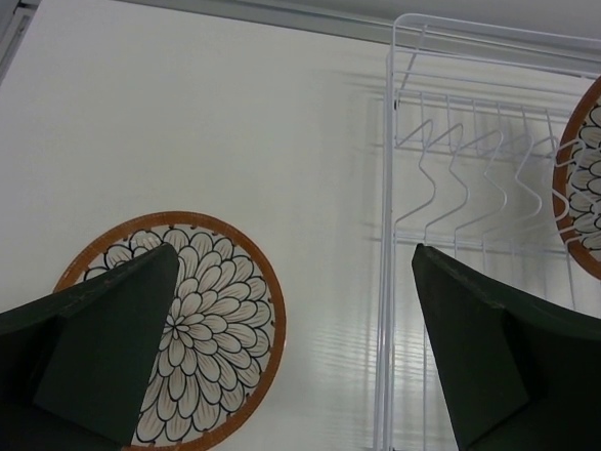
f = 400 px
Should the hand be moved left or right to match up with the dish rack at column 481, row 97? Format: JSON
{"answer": "right"}

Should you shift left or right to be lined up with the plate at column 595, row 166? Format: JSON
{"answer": "right"}

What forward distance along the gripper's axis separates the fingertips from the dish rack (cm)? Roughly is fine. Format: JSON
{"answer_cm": 33}

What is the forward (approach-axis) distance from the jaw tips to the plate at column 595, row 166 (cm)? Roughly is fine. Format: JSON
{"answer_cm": 20}

